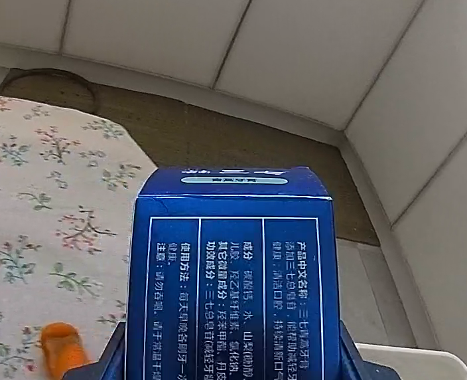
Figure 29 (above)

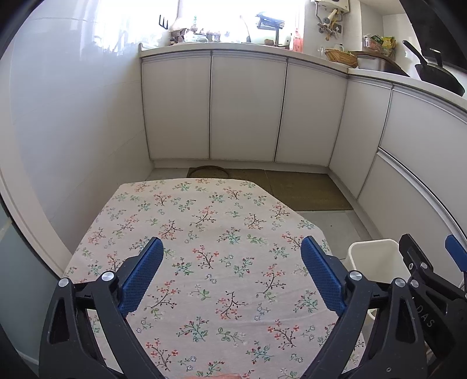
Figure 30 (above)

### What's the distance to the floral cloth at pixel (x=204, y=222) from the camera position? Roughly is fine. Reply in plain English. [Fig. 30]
It's 424 mm away.

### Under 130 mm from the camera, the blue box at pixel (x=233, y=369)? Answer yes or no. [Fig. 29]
Yes

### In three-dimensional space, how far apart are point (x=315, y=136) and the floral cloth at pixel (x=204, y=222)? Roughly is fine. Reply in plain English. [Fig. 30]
I'd say 934 mm.

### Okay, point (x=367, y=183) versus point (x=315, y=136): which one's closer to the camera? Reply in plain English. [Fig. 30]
Point (x=367, y=183) is in front.

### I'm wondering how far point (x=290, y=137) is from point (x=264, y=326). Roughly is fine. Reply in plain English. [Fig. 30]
~1014 mm

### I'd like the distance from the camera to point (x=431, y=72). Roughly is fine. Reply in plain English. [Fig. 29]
About 856 mm from the camera.

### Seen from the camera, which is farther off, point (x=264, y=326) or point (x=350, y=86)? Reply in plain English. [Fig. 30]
I'd go with point (x=350, y=86).

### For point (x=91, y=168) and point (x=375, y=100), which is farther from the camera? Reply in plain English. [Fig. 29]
Point (x=375, y=100).

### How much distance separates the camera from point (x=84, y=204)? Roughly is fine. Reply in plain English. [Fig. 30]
Around 489 mm.

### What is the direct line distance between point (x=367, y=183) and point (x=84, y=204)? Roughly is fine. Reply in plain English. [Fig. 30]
Looks like 1259 mm.

